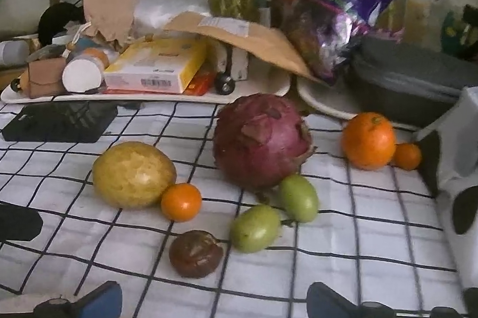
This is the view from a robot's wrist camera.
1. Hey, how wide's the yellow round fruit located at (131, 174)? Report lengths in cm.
Approximately 5.6 cm.
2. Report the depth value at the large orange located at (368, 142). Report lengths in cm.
Approximately 26.2 cm.
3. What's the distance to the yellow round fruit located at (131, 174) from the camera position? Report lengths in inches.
Approximately 9.1 in.
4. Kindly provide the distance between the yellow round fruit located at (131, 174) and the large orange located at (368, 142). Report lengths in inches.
Approximately 7.8 in.
